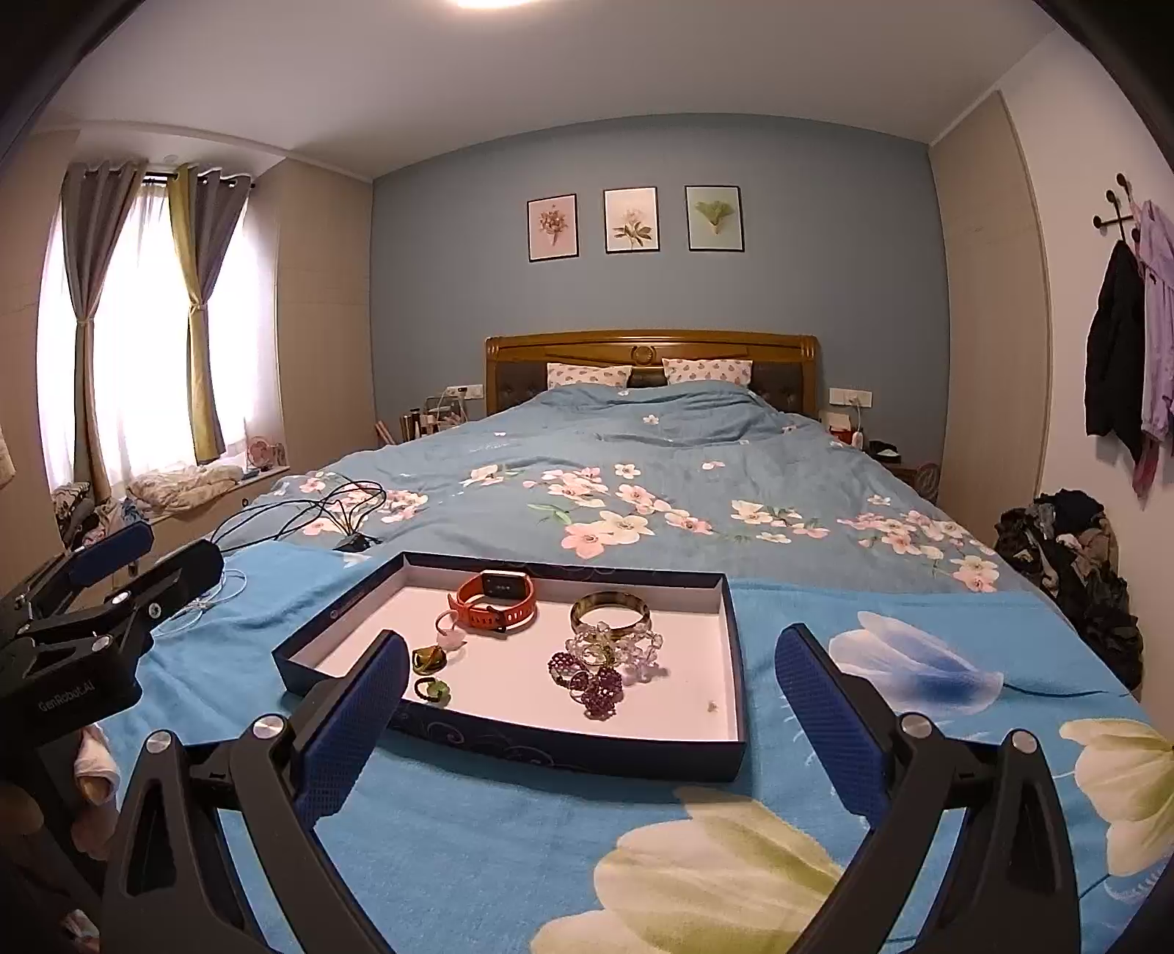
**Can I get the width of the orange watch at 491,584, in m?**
~0.071m

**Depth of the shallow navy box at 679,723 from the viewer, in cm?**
~23.9cm

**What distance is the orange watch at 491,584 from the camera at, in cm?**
~38.0cm

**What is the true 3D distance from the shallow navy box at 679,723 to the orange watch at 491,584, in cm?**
~20.6cm

